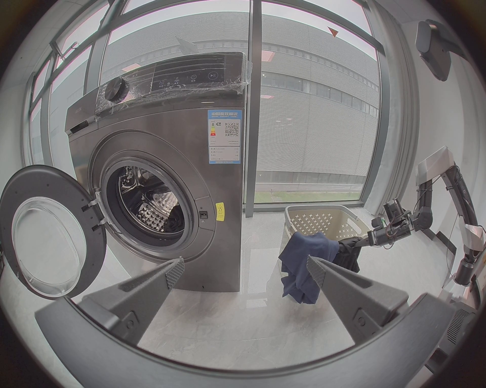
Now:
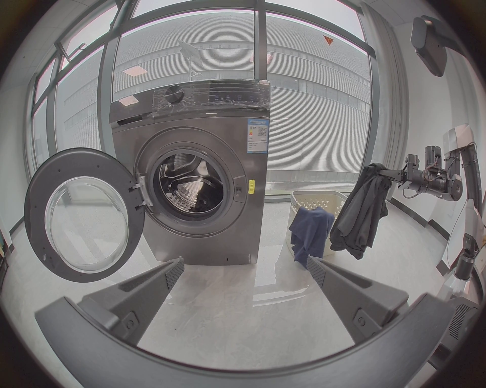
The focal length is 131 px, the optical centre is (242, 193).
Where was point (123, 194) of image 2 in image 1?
[77, 214]
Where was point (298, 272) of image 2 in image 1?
[287, 305]
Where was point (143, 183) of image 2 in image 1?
[99, 199]
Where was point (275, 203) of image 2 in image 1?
[270, 212]
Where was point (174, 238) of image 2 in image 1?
[141, 260]
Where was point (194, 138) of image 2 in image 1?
[139, 144]
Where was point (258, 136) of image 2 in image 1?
[226, 137]
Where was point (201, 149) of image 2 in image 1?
[151, 160]
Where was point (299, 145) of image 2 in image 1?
[300, 148]
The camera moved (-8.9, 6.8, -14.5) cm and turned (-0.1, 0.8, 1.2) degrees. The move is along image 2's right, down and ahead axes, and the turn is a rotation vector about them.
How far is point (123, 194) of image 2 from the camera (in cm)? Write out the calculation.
Match in image 1: (77, 214)
Lens distortion: too large to triangulate
Depth by eye ≈ 35.9 cm
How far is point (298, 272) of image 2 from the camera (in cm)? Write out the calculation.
Match in image 1: (287, 305)
Lens distortion: too large to triangulate
Depth by eye ≈ 62.0 cm
